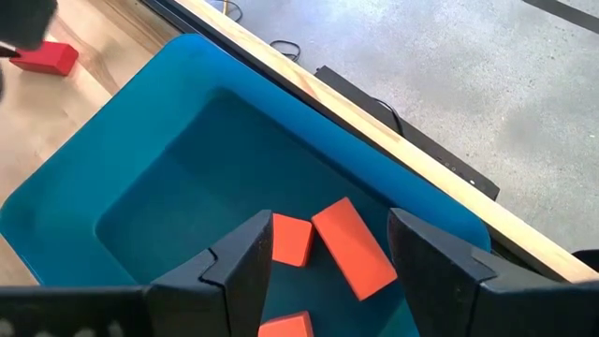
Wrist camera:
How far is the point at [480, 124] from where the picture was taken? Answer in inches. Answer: 44.9
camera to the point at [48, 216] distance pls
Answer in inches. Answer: 8.7
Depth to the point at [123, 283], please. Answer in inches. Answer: 9.3
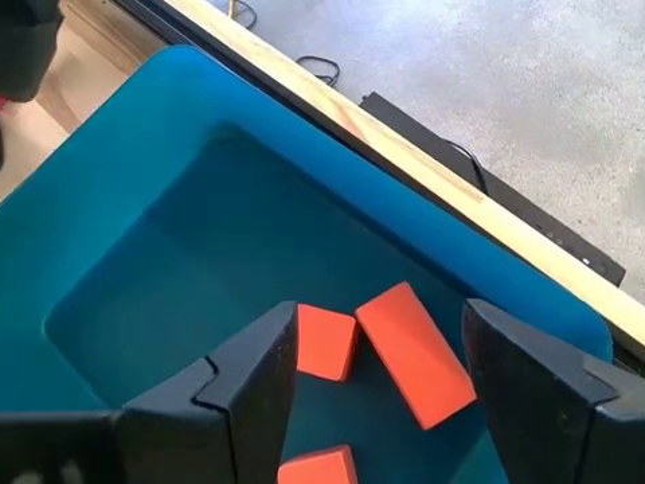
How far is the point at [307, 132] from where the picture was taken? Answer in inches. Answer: 8.9
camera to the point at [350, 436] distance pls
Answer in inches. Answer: 8.6
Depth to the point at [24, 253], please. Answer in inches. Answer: 9.7
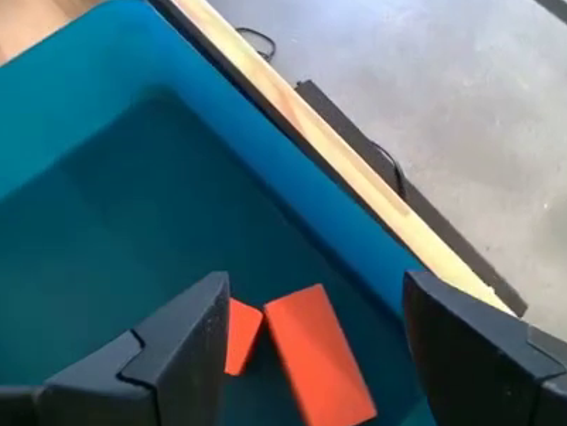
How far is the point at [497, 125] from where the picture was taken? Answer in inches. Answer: 51.0
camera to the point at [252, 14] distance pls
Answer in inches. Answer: 55.6
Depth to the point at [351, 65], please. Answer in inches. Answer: 53.2
